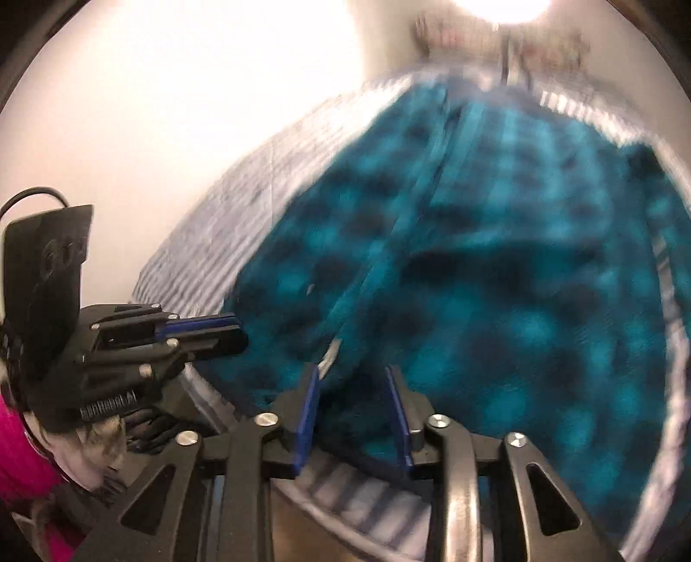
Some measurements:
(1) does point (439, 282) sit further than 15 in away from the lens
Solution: No
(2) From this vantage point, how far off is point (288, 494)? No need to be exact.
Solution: 6 in
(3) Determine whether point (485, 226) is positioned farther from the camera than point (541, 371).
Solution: Yes
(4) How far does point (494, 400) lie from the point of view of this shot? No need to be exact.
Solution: 5 in
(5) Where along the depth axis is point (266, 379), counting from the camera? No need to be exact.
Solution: 8 in
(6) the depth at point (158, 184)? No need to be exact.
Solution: 15 in
